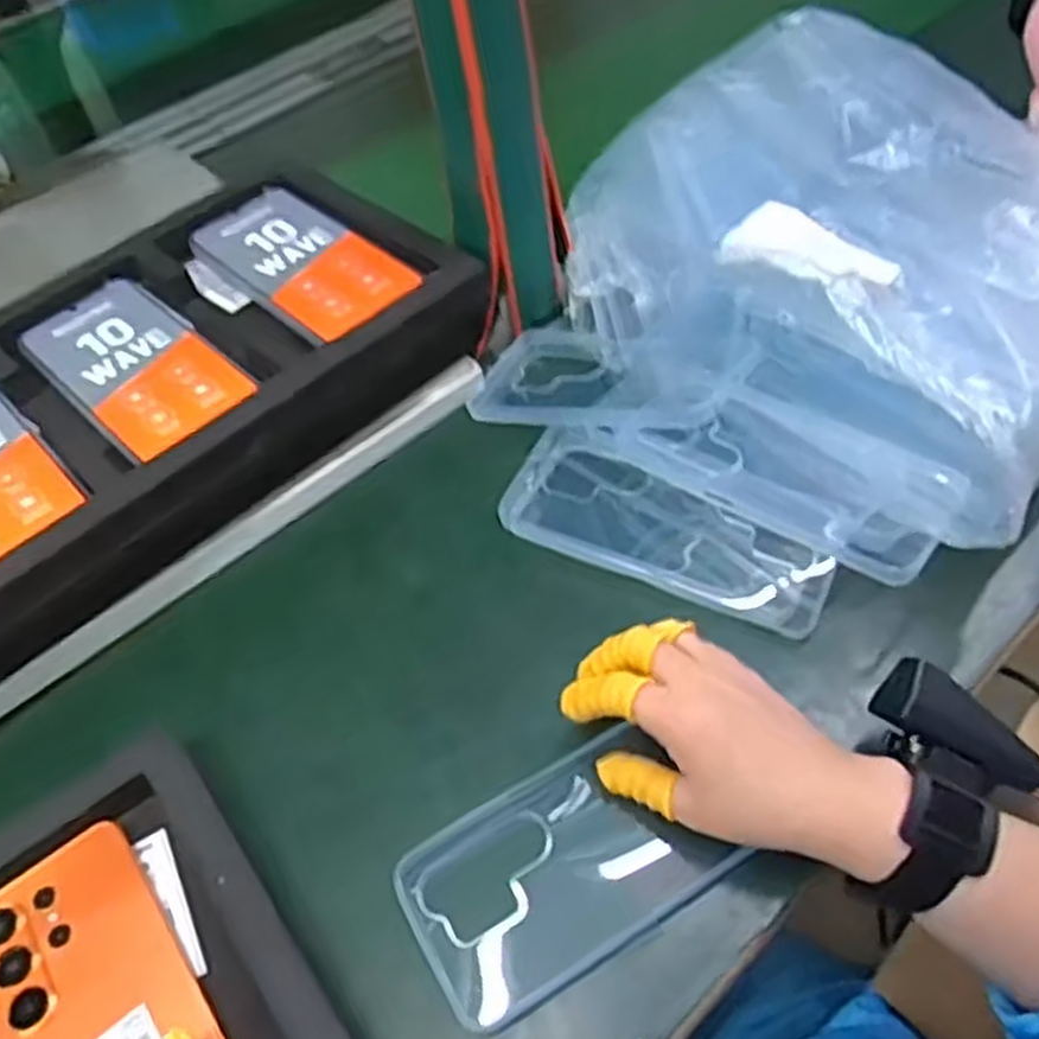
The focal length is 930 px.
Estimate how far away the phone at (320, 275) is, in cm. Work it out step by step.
Opposite edges: (191, 236), (421, 283)
Real span parallel to the image plane: about 14.9 cm
Span in pixels = sqrt((421 - 191)^2 + (283 - 236)^2) = 235 px
Distance = focal length * real span / span in pixels = 930 * 14.9 / 235 = 59.0 cm
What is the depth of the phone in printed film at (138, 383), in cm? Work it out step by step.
Opposite edges: (69, 306), (199, 430)
Real span parallel to the image plane: about 10.5 cm
Span in pixels = sqrt((199 - 69)^2 + (430 - 306)^2) = 180 px
Distance = focal length * real span / span in pixels = 930 * 10.5 / 180 = 54.2 cm
